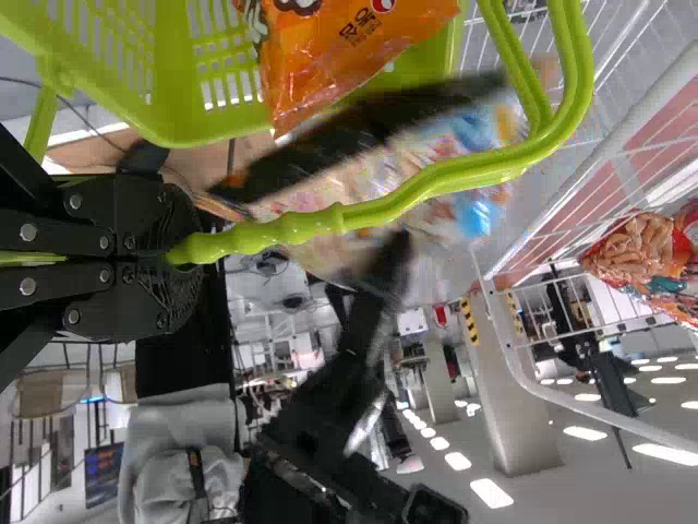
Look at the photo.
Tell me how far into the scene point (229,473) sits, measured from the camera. Approx. 53.9in
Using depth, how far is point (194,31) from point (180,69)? Approx. 1.4in
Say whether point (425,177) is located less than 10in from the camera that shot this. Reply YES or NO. YES
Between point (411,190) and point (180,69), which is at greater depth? Point (180,69)
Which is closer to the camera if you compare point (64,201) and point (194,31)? Point (64,201)
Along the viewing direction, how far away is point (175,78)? Approx. 13.9in
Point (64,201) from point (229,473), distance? Approx. 57.4in
